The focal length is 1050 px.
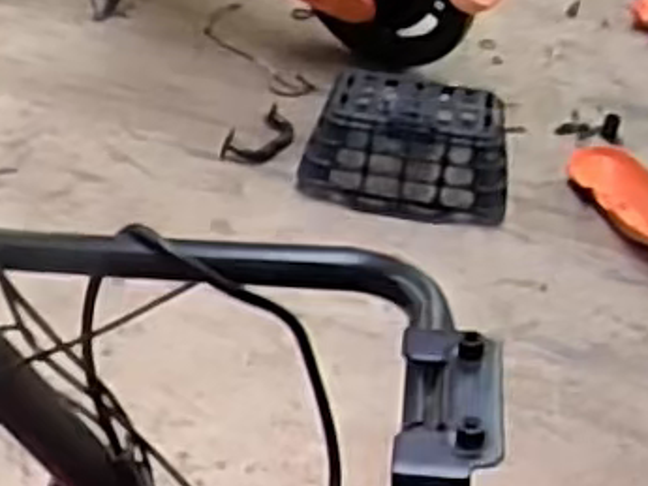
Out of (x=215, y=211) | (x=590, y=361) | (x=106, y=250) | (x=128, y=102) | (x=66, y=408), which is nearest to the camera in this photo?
(x=106, y=250)

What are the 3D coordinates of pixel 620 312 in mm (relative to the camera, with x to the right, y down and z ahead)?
(408, 98, 1513)

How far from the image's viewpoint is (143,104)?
186.2 centimetres

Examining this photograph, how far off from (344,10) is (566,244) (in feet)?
1.900

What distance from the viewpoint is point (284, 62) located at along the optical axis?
207.3 cm

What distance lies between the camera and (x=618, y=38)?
7.389 feet

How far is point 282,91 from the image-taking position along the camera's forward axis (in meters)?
1.927

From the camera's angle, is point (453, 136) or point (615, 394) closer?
point (615, 394)

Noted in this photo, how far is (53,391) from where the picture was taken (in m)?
0.504

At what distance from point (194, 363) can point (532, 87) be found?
101.8 centimetres

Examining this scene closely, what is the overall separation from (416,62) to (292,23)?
1.044 ft

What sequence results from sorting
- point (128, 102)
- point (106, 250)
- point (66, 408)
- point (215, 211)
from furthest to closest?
point (128, 102) → point (215, 211) → point (66, 408) → point (106, 250)

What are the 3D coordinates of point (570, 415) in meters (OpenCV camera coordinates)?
(0.301, 0.214, 1.329)

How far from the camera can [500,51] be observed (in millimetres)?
2204

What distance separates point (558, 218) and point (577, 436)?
19.06 inches

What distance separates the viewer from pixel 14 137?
171.6 centimetres

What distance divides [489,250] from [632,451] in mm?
411

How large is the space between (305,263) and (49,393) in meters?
0.160

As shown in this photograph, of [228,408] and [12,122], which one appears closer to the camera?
[228,408]

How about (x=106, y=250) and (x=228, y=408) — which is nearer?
(x=106, y=250)

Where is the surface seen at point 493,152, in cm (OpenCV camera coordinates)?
(24.8, -13.2, 161.8)

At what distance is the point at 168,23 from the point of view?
217.3cm

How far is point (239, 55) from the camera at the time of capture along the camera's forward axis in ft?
6.874
